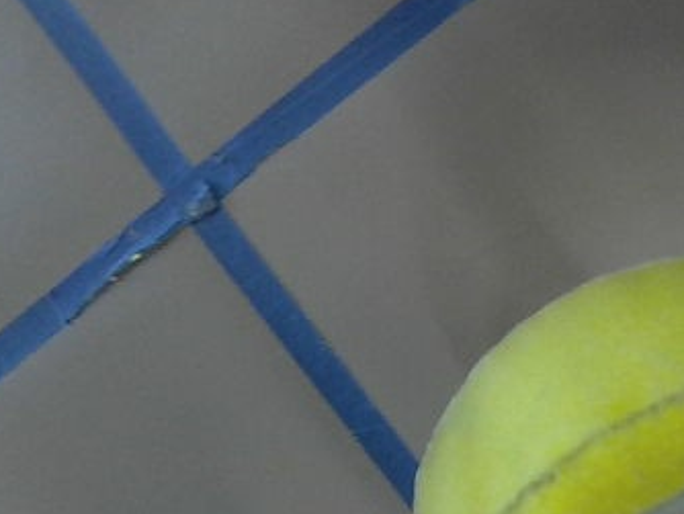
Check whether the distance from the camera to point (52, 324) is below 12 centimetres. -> Nope
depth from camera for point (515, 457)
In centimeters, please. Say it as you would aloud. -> Twelve centimetres
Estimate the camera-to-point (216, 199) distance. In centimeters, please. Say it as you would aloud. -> Twenty-five centimetres
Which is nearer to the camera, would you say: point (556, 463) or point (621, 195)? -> Point (556, 463)
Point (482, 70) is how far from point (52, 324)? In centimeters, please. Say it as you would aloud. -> Thirteen centimetres
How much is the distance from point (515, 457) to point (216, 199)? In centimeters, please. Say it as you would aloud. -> Fourteen centimetres
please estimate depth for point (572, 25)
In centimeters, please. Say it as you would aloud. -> Twenty-three centimetres
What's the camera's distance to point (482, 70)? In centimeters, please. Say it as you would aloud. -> Twenty-three centimetres
